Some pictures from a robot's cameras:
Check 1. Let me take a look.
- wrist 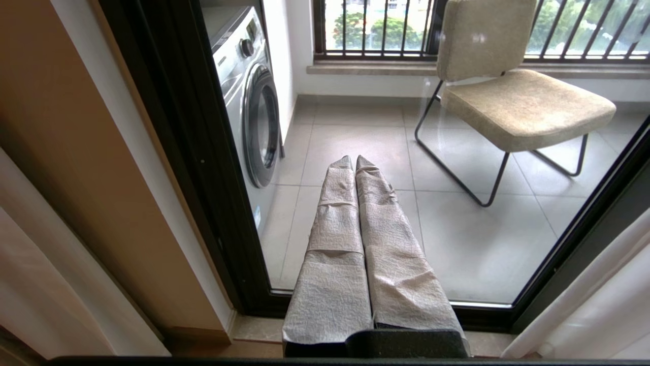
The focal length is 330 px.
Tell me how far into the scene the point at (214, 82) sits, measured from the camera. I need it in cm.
Its depth is about 65.9 cm.

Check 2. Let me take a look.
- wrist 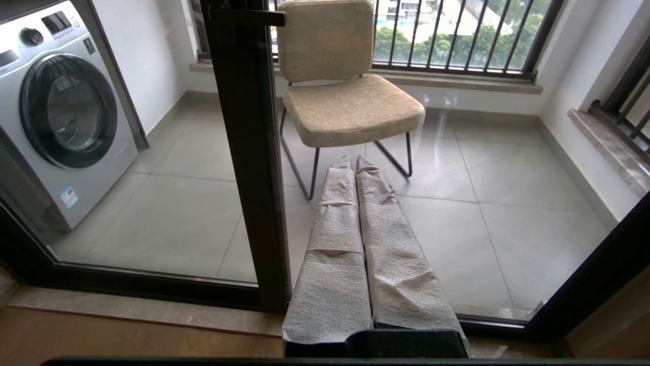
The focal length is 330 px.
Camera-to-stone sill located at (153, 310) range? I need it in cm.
124.3 cm.

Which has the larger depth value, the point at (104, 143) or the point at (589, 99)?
I think the point at (589, 99).

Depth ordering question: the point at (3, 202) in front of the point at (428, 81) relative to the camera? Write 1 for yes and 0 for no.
1

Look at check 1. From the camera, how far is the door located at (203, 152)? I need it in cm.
I'd estimate 77.3 cm.

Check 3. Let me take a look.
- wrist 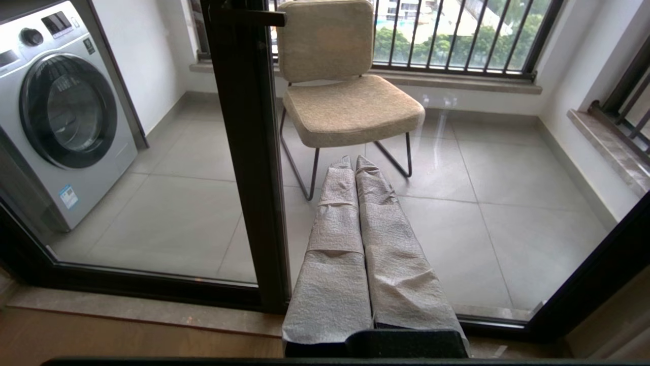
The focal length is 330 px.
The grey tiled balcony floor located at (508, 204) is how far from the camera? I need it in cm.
Close to 170.5 cm.

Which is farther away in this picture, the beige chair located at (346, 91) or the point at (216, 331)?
The beige chair located at (346, 91), it's more distant.

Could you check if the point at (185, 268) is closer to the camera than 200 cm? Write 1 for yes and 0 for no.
1

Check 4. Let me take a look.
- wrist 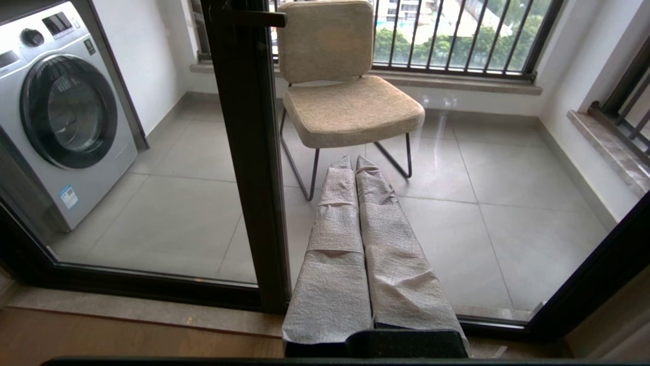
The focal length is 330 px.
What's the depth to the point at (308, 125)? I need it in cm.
Depth: 148.7 cm.

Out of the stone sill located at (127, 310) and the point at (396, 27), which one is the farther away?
The point at (396, 27) is further.

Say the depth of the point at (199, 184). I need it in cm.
Maybe 175.5 cm.

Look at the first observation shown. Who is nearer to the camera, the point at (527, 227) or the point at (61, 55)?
The point at (61, 55) is the nearer one.

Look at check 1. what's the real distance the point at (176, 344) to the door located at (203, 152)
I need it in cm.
Straight line: 79.2 cm.

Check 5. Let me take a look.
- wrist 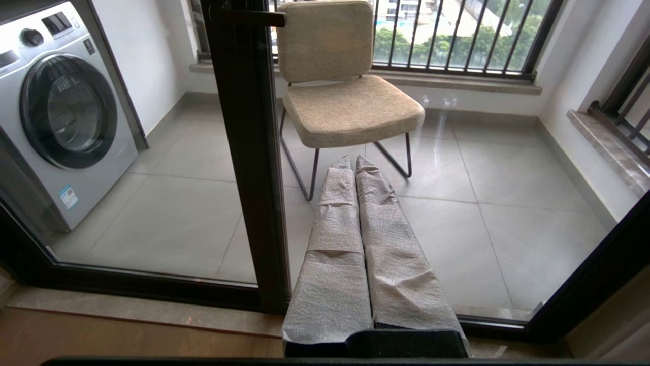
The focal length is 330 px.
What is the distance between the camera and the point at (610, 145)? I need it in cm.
Close to 159.0 cm.

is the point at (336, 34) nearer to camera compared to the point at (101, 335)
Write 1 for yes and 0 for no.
0

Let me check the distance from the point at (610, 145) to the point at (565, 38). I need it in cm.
~74.5 cm

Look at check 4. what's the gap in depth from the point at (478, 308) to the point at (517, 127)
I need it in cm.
The point at (517, 127) is farther by 85.5 cm.

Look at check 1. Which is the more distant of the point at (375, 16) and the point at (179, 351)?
The point at (375, 16), it's more distant.

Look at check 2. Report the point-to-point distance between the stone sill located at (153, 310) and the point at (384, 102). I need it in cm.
That's roughly 136.8 cm.

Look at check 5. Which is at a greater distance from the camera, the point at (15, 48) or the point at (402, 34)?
Looks like the point at (402, 34).

